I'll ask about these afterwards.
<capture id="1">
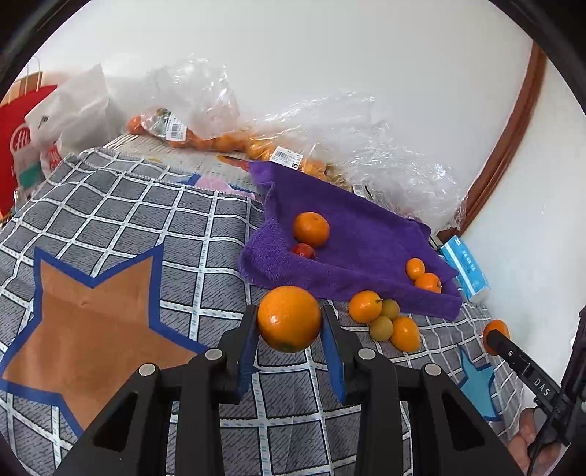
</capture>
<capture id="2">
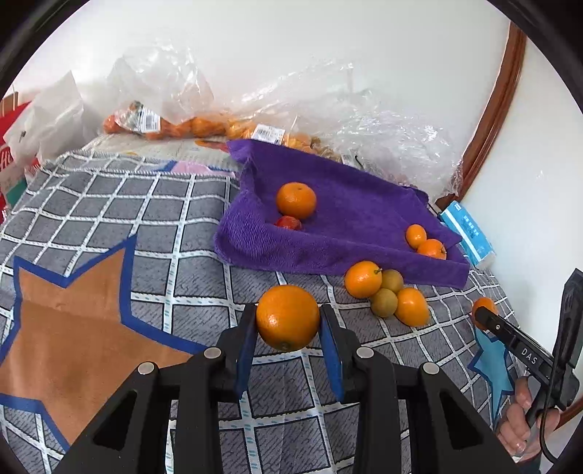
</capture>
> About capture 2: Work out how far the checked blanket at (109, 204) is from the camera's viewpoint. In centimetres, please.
16.2 centimeters.
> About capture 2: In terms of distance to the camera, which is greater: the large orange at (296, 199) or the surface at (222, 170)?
The surface at (222, 170).
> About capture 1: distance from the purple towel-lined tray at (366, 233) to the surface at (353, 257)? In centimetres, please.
9.1 centimeters.
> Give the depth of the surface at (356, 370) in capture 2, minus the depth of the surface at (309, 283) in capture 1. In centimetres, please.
-12.3 centimeters.
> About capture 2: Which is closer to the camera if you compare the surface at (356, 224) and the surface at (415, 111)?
The surface at (356, 224).
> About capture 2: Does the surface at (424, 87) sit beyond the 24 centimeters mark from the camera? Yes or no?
Yes.
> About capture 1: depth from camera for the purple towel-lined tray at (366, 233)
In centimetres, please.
35.2 centimeters.
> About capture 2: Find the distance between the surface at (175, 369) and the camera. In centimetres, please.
6.4 centimeters.
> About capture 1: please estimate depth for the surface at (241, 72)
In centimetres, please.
34.5 centimeters.
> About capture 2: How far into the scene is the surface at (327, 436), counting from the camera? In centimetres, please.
8.4 centimeters.
